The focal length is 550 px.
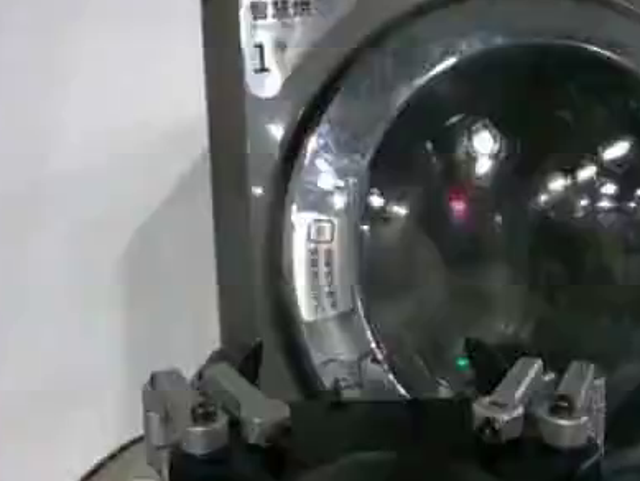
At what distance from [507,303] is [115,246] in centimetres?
105.2

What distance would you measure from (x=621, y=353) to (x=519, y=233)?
185 millimetres

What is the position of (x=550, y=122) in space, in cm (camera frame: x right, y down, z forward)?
(27.2, -13.9, 62.3)

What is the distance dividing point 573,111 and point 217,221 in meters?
0.428

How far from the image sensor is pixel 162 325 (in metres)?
1.371

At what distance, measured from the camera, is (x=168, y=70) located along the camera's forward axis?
4.729 feet

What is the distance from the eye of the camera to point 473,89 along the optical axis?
0.600m

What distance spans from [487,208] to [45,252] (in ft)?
3.791

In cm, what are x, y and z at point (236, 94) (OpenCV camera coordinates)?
(-8.9, -15.5, 57.8)

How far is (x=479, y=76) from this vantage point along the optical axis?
59.3 centimetres

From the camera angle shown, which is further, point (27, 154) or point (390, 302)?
point (27, 154)

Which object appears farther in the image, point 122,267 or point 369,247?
point 122,267

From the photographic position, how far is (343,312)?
0.567 m

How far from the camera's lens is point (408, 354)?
0.596 m

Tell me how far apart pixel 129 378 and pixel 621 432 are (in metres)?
1.114

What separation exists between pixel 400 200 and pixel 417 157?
52 mm

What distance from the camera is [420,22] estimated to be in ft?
1.904

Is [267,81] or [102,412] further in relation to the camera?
[102,412]

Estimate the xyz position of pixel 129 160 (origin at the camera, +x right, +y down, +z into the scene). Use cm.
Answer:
(-48.9, -20.6, 141.3)

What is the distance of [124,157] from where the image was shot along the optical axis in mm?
1413

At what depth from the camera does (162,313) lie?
4.510 feet
